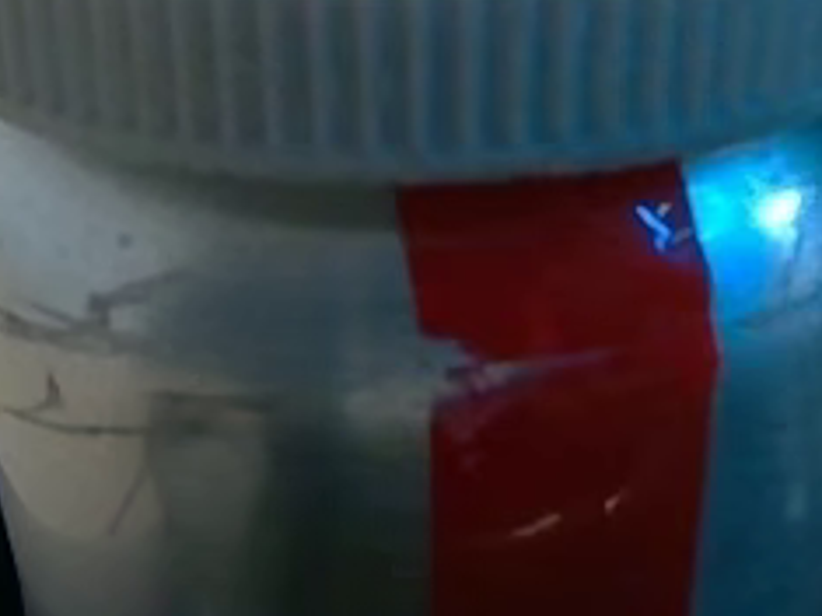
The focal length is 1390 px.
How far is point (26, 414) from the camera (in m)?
0.076
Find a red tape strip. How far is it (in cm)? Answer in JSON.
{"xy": [568, 285], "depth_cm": 6.5}
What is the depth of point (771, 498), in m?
0.071
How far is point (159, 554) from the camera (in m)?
0.074
